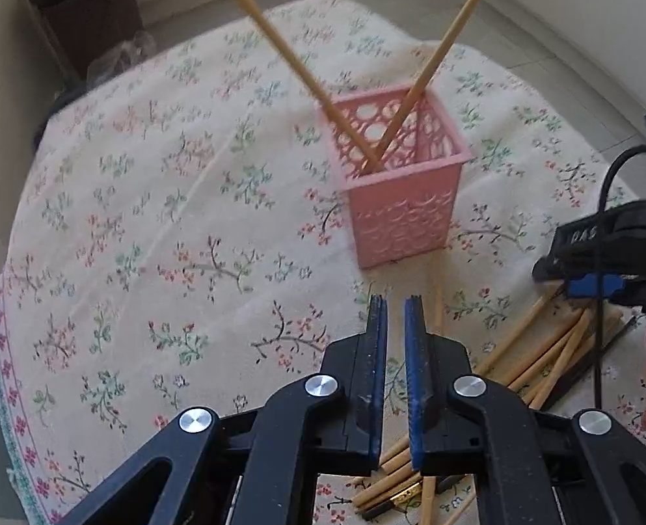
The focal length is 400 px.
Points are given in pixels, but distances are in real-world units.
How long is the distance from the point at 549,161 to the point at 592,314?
152 millimetres

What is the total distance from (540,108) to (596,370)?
27.3 centimetres

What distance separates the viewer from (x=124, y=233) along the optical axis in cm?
33.1

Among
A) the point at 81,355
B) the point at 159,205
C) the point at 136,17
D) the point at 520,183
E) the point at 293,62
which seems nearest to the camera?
the point at 293,62

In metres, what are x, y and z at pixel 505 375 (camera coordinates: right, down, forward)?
(0.119, 0.080, 0.244)

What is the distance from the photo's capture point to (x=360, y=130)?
260mm

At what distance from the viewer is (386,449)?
0.236 meters

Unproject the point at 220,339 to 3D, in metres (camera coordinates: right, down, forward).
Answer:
(-0.075, 0.056, 0.280)

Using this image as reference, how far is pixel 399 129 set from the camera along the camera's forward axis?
0.884 ft

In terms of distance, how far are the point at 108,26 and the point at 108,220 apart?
2.252ft

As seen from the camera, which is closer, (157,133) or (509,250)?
(509,250)

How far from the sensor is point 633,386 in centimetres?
22.1

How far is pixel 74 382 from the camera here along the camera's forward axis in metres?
0.273

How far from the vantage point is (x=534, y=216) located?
11.63 inches

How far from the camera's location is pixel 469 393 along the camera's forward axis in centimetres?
7.7

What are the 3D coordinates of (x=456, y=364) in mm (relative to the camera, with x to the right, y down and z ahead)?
(31, 25, 90)

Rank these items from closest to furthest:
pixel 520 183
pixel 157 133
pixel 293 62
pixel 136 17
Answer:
pixel 293 62, pixel 520 183, pixel 157 133, pixel 136 17

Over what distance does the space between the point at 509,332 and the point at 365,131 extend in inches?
6.83

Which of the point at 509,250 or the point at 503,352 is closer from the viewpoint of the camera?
the point at 503,352

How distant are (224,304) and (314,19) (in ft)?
1.236

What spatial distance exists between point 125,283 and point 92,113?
9.79 inches

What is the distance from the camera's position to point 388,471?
0.226m

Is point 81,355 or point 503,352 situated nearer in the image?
point 503,352
